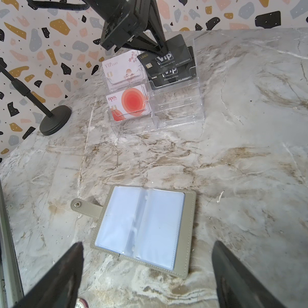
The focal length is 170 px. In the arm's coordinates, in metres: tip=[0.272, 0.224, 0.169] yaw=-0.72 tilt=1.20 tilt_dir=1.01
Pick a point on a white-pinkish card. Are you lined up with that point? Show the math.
White-pinkish card: pixel (122, 69)
Spot straight below the gripper: (196, 283)
Error right in the image: about -0.078 m
Error up in the image: about 0.339 m
Image right, in the arm's axes = (cos(yaw), sin(yaw)) = (cos(-0.72), sin(-0.72)) = (0.752, -0.659)
Image up, in the arm's axes = (-sin(yaw), cos(yaw)) = (0.659, 0.752)
Move = error right * image right + error up * image up = -0.078 * (0.752, -0.659) + 0.339 * (0.659, 0.752) = (0.165, 0.306) m
New position = tip + move = (0.272, 0.224) + (0.165, 0.306) = (0.437, 0.530) m
Length of the move = sqrt(0.165^2 + 0.306^2) = 0.348 m
Lined up (within 0.02 m)? 0.348 >= 0.02, so no
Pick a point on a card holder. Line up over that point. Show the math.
Card holder: pixel (145, 229)
Spot straight below the gripper: (196, 283)
Error right in the image: about -0.061 m
Error up in the image: about 0.062 m
Image right, in the arm's axes = (cos(yaw), sin(yaw)) = (cos(-0.72), sin(-0.72)) = (0.752, -0.659)
Image up, in the arm's axes = (-sin(yaw), cos(yaw)) = (0.659, 0.752)
Move = error right * image right + error up * image up = -0.061 * (0.752, -0.659) + 0.062 * (0.659, 0.752) = (-0.005, 0.087) m
New position = tip + move = (0.272, 0.224) + (-0.005, 0.087) = (0.267, 0.311) m
Length of the move = sqrt((-0.005)^2 + 0.087^2) = 0.087 m
Lined up before the move (within 0.02 m)? 0.087 >= 0.02, so no
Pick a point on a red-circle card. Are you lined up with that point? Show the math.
Red-circle card: pixel (131, 102)
Spot straight below the gripper: (196, 283)
Error right in the image: about -0.074 m
Error up in the image: about 0.288 m
Image right, in the arm's axes = (cos(yaw), sin(yaw)) = (cos(-0.72), sin(-0.72)) = (0.752, -0.659)
Image up, in the arm's axes = (-sin(yaw), cos(yaw)) = (0.659, 0.752)
Move = error right * image right + error up * image up = -0.074 * (0.752, -0.659) + 0.288 * (0.659, 0.752) = (0.134, 0.265) m
New position = tip + move = (0.272, 0.224) + (0.134, 0.265) = (0.406, 0.489) m
Length of the move = sqrt(0.134^2 + 0.265^2) = 0.297 m
Lined up (within 0.02 m)? 0.297 >= 0.02, so no
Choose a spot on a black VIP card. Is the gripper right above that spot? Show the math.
Black VIP card: pixel (167, 57)
Spot straight below the gripper: (196, 283)
Error right in the image: about 0.021 m (measured parallel to the ground, though from here the point appears left of the landing spot)
Error up in the image: about 0.291 m
Image right, in the arm's axes = (cos(yaw), sin(yaw)) = (cos(-0.72), sin(-0.72)) = (0.752, -0.659)
Image up, in the arm's axes = (-sin(yaw), cos(yaw)) = (0.659, 0.752)
Move = error right * image right + error up * image up = 0.021 * (0.752, -0.659) + 0.291 * (0.659, 0.752) = (0.208, 0.205) m
New position = tip + move = (0.272, 0.224) + (0.208, 0.205) = (0.480, 0.429) m
Length of the move = sqrt(0.208^2 + 0.205^2) = 0.292 m
Lined up (within 0.02 m)? 0.292 >= 0.02, so no
